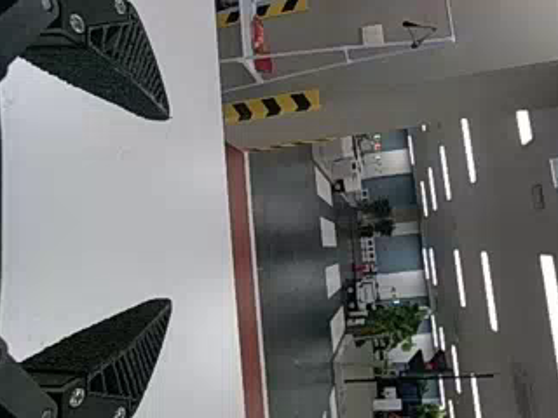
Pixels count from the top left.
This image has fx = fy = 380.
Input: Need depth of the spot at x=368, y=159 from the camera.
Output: 1012.5 cm, roughly.
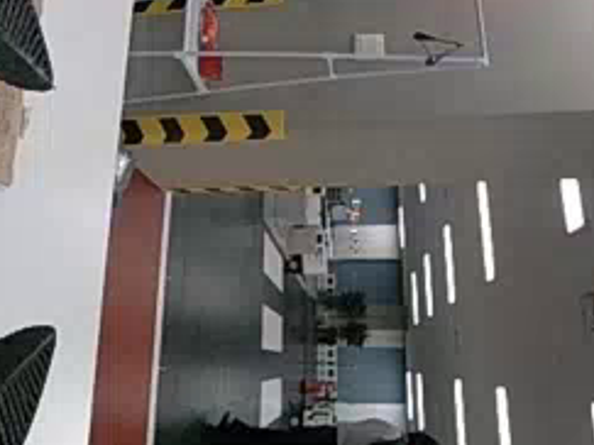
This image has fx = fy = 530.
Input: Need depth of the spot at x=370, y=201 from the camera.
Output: 1396.4 cm, roughly.
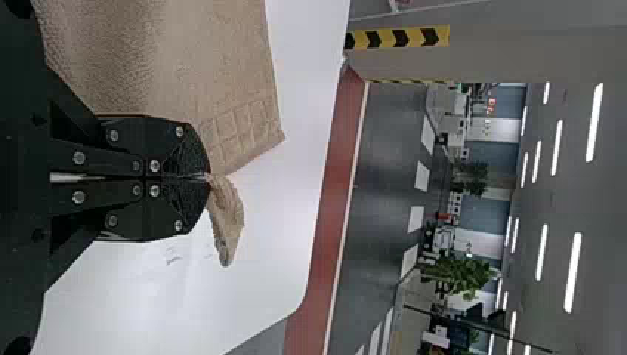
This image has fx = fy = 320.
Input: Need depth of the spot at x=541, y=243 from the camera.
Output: 725.7 cm, roughly.
